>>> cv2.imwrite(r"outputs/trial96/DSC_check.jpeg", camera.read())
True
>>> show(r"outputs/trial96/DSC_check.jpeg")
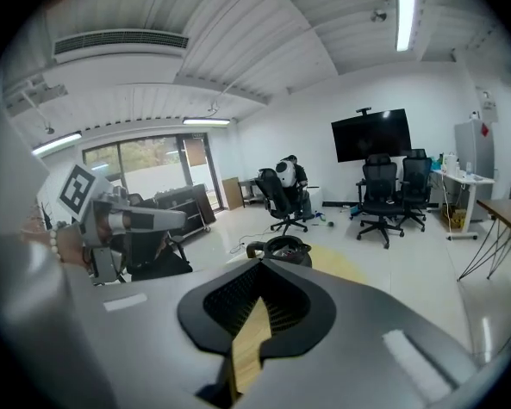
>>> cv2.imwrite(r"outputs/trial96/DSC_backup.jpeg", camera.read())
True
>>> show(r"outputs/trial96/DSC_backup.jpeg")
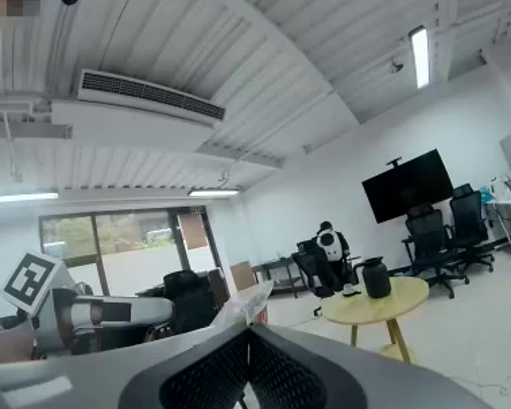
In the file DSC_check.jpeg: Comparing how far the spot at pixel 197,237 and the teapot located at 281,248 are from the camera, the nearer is the teapot located at 281,248.
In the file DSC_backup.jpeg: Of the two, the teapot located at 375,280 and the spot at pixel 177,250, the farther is the spot at pixel 177,250.
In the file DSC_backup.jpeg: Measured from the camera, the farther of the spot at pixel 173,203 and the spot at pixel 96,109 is the spot at pixel 173,203.
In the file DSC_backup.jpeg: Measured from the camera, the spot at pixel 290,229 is 14.7 ft away.
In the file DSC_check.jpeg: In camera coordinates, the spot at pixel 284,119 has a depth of 9.3 ft.
